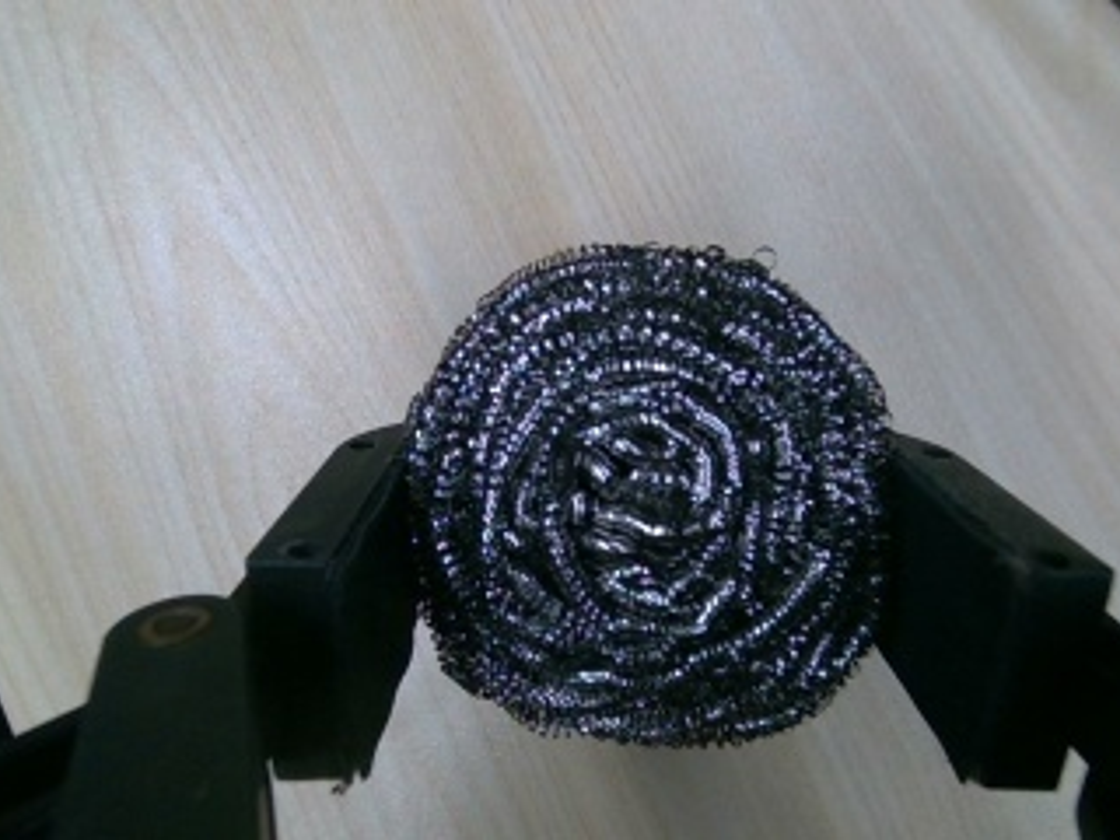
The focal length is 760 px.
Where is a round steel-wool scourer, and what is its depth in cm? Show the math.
Pixel: (649, 453)
Edge pixels: (636, 739), (655, 250)
Span in pixels = sqrt((655 - 636)**2 + (739 - 250)**2) = 489 px
Physical span ~ 4.7 cm
Distance from the camera = focal length * physical span / span in pixels = 760 * 4.7 / 489 = 7.3 cm
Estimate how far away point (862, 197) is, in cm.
14.1
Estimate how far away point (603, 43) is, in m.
0.14
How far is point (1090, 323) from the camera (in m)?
0.14
